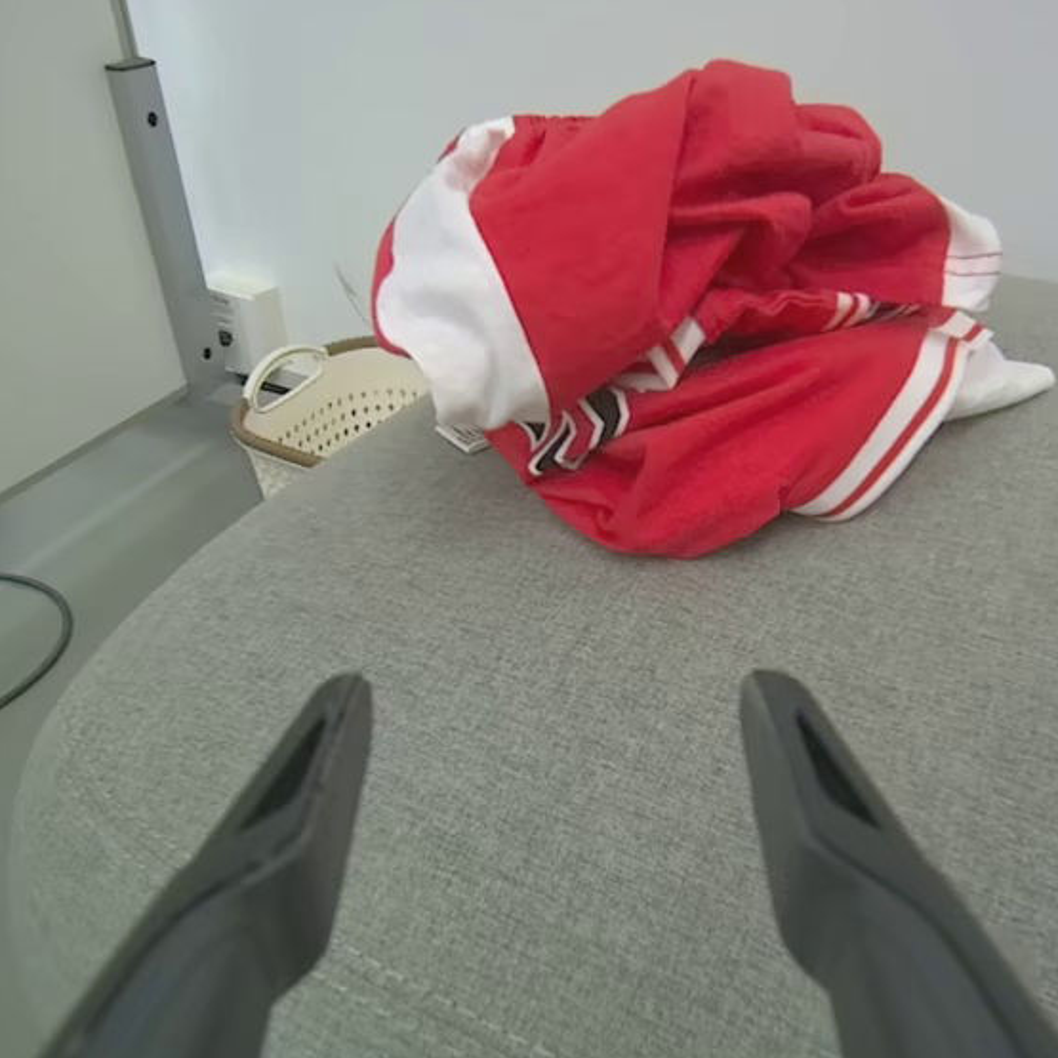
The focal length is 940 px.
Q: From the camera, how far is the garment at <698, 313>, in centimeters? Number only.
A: 25.3
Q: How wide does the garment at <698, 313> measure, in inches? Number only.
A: 4.6
